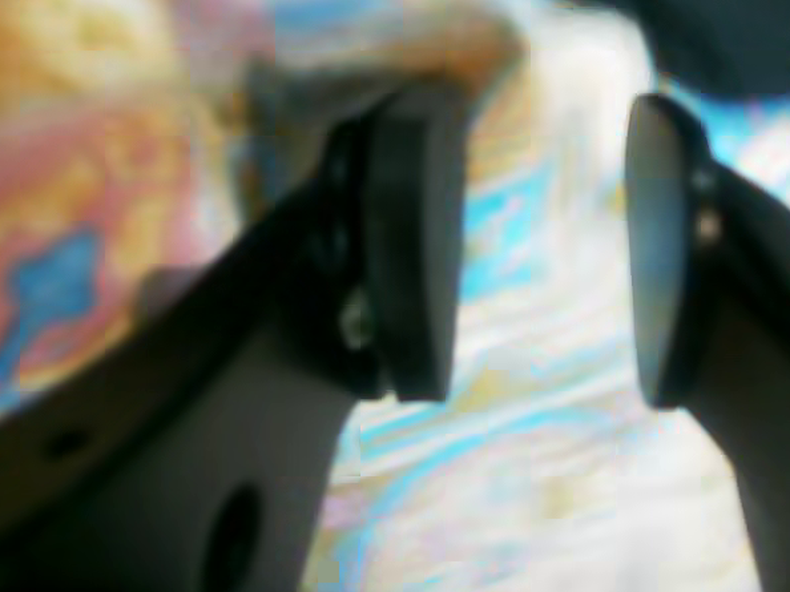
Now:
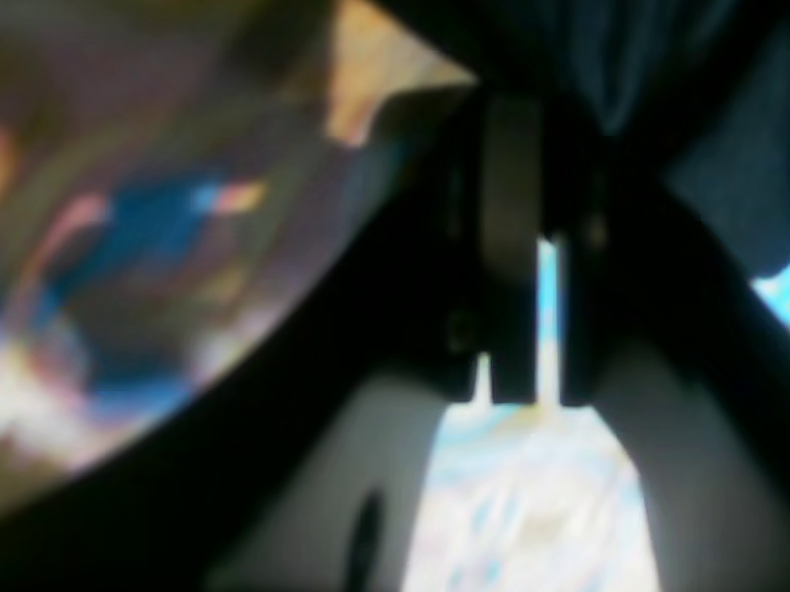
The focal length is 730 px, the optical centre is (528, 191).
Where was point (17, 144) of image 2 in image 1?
out of view
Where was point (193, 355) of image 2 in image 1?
hidden
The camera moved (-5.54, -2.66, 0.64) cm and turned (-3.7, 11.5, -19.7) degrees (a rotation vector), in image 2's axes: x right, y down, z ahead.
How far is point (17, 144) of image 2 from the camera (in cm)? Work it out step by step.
In image 1: out of view, so can't triangulate
Depth by eye ≈ 8.9 cm
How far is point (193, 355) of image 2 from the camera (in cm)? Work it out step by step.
In image 1: hidden, so can't triangulate
Depth by eye ≈ 11.5 cm
